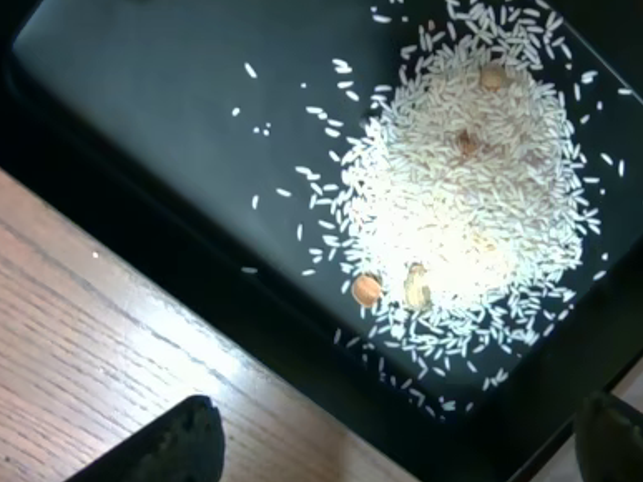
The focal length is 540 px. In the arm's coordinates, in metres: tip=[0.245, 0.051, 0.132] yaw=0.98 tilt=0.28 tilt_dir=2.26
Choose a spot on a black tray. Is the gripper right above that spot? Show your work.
Black tray: pixel (93, 97)
Spot straight below the gripper: (366, 248)
Offset right in the image ≈ -0.109 m
Offset up in the image ≈ 0.063 m
Image right, in the arm's axes = (cos(yaw), sin(yaw)) = (cos(0.98), sin(0.98)) = (0.557, 0.830)
Image up, in the arm's axes = (-sin(yaw), cos(yaw)) = (-0.830, 0.557)
Move = offset right · image right + offset up · image up = -0.109 · (0.557, 0.830) + 0.063 · (-0.830, 0.557) = (-0.113, -0.055) m
New position = tip + move = (0.245, 0.051) + (-0.113, -0.055) = (0.132, -0.004) m
Distance to move = √((-0.113)² + (-0.055)²) = 0.126 m
Lined up (within 0.02 m)? 0.126 ≥ 0.02, so no
